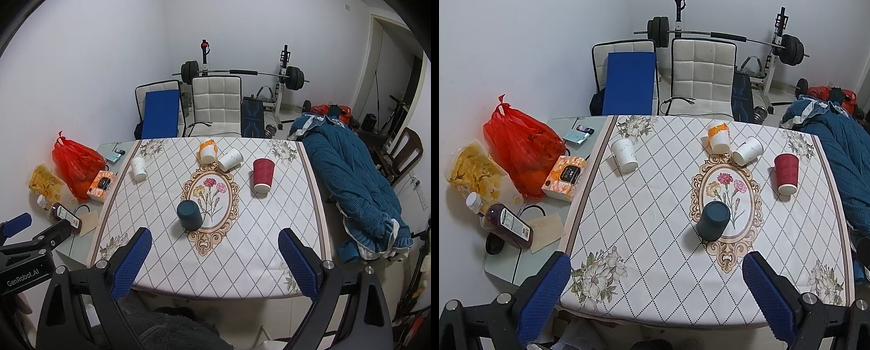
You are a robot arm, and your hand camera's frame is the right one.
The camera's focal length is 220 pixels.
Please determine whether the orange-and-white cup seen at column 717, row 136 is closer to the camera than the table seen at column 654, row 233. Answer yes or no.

No.

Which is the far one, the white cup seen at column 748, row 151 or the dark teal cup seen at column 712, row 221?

The white cup, I'd say.

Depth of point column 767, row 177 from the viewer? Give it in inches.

Somewhere near 24.4 inches.

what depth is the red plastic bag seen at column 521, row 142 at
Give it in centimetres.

55.4 centimetres from the camera.

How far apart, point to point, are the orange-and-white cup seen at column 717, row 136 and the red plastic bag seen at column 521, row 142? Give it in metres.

Around 0.606 metres.

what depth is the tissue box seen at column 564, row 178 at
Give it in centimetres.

That's 60.0 centimetres.

